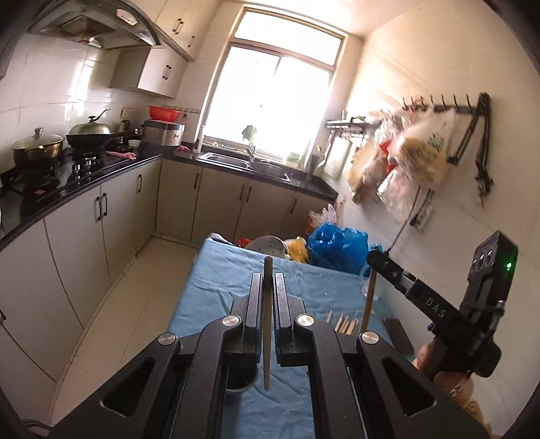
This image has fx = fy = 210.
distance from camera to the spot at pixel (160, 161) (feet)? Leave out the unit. 4.6
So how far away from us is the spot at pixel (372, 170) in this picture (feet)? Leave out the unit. 3.4
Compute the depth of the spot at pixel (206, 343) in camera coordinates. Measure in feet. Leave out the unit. 0.2
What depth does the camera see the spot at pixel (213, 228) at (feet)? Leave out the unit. 5.6
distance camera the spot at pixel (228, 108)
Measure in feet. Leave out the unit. 6.1
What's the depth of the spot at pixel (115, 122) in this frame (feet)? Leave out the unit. 4.0
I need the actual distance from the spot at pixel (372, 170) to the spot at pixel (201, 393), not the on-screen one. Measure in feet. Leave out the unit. 3.9
